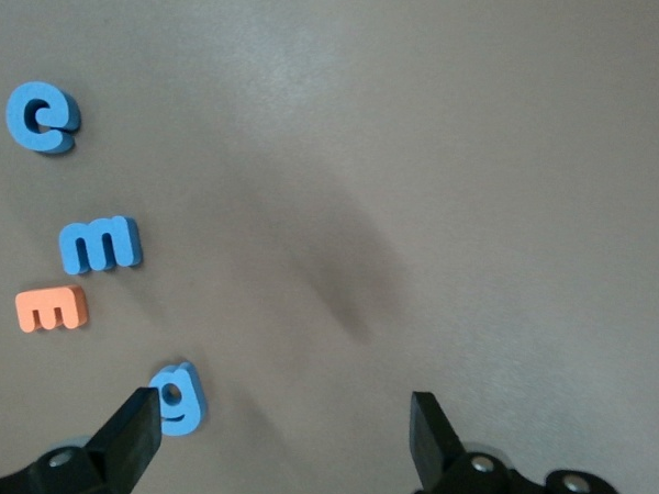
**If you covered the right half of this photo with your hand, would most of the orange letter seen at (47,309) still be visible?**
Yes.

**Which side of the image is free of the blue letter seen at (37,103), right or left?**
Right.

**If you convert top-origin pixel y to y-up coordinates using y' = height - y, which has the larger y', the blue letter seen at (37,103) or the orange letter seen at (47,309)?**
The blue letter.

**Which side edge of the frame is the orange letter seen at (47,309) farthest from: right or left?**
Right.

